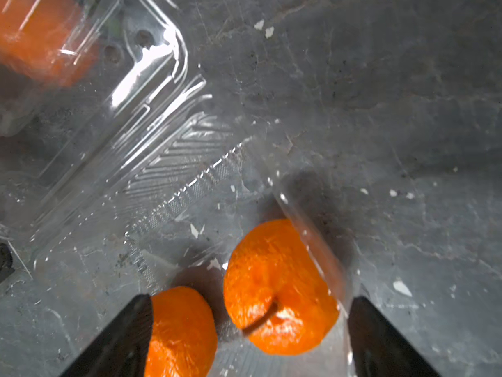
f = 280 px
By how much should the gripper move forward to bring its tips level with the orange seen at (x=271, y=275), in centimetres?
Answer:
2.8 centimetres
